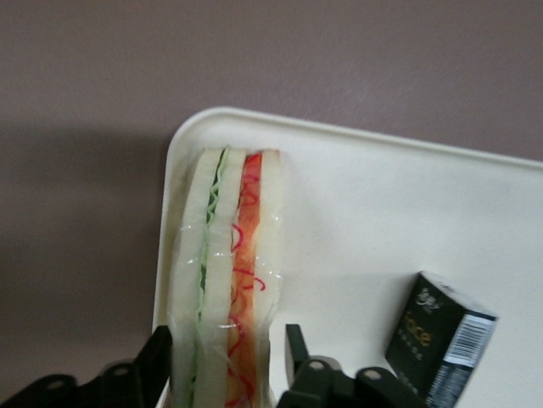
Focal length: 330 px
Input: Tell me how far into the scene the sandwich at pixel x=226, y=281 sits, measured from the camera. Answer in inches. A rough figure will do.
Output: 6 inches
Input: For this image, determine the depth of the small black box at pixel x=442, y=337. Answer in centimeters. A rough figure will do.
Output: 20 centimeters
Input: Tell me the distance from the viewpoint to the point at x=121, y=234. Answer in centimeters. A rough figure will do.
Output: 21 centimeters
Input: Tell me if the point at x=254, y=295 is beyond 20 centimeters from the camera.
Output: No
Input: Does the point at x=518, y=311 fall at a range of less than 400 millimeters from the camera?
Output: Yes
